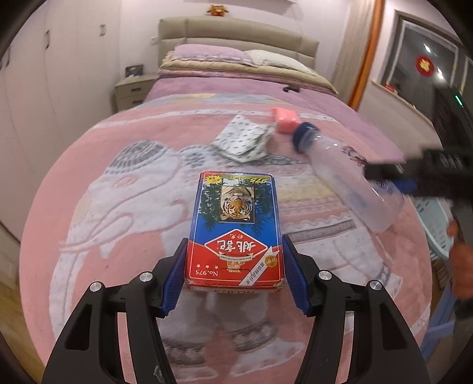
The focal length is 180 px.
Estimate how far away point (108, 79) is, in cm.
122.6
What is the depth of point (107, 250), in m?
0.115
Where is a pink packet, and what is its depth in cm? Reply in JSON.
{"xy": [285, 120], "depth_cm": 24.2}
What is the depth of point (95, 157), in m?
0.174
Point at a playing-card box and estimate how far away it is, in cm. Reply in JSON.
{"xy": [235, 230], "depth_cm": 11.3}
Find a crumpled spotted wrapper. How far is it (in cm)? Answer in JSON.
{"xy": [242, 139], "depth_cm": 21.0}
